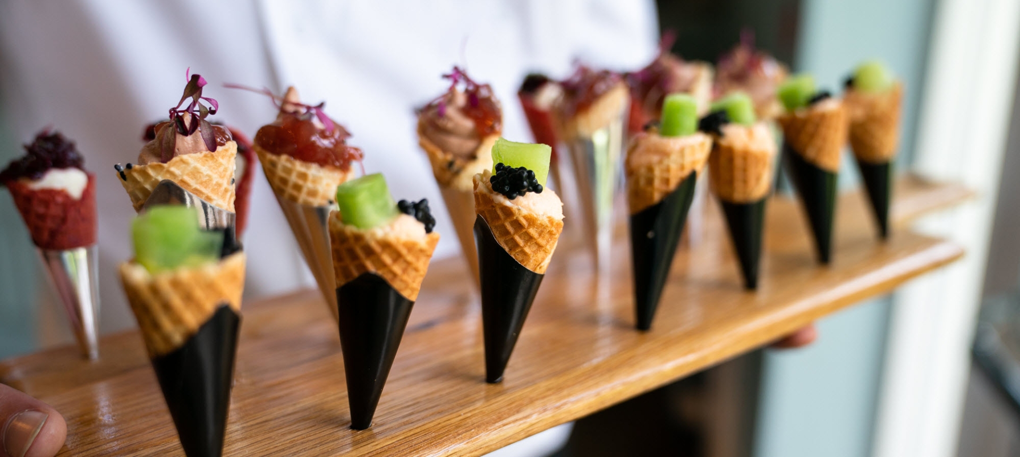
How far into the scene is the waffle cone seen at (180,299), counting from the camera (centimeters)? No need to be exact. Leave out the unit. Answer: 19
I'd like the real length of the cone-shaped appetizer seen at (376,281), please. I need it in centimeters. No need to be exact. Leave out the unit. Answer: 7
What is the longest measurement of the black cone tip seen at (501,299) (centimeters)? No need to be exact. Leave out the unit. Answer: 6
Estimate depth: the cone-shaped appetizer seen at (376,281). I need it in centimeters. No need to be exact. Leave out the unit. Answer: 22
